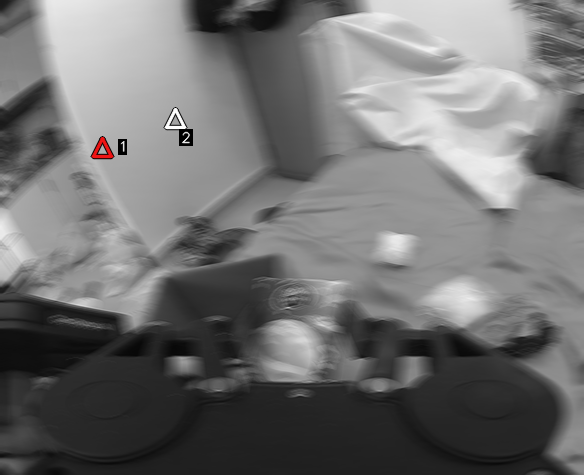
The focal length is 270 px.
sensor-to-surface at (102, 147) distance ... 879 mm
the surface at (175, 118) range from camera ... 1106 mm
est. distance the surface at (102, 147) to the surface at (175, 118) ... 382 mm
